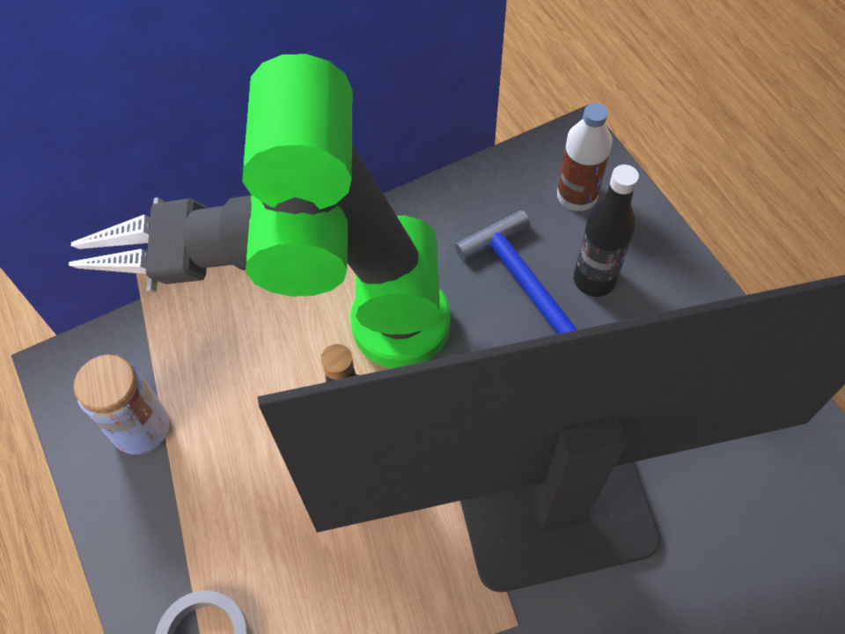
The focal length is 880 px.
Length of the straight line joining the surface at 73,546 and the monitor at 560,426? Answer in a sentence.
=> It's about 135.2 centimetres.
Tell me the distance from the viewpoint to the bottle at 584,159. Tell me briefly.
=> Close to 118.2 centimetres.
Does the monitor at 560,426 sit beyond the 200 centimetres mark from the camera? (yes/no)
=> No
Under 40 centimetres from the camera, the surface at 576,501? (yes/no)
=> No
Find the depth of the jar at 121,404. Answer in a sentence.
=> The camera is 99.7 centimetres from the jar at 121,404.
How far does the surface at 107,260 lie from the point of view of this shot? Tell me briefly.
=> Roughly 98.1 centimetres from the viewpoint.
